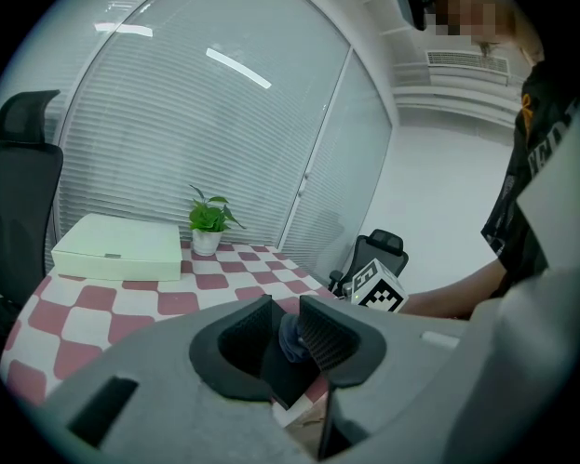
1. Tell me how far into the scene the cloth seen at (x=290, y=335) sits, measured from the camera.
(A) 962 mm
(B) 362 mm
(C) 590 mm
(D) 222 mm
D
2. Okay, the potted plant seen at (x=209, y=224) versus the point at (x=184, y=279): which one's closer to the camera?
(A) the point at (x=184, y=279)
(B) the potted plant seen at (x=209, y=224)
A
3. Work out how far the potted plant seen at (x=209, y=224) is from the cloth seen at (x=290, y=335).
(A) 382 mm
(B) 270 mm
A
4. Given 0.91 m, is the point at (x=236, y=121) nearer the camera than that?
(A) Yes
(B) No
A
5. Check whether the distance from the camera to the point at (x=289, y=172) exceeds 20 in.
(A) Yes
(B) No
A
